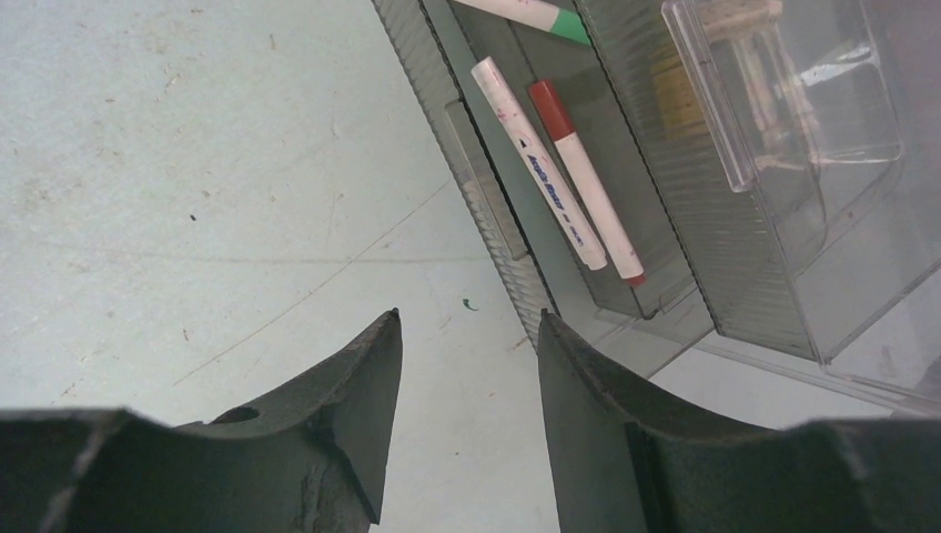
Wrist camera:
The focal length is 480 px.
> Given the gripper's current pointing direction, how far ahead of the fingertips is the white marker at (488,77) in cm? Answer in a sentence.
The forward distance from the fingertips along the gripper's pointing direction to the white marker at (488,77) is 13.3 centimetres.
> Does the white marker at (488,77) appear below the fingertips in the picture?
No.
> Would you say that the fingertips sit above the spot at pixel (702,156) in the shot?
No.
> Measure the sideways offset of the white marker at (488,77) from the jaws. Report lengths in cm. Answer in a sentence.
For the fingers to line up with the white marker at (488,77), the hand should shift 0.9 centimetres right.
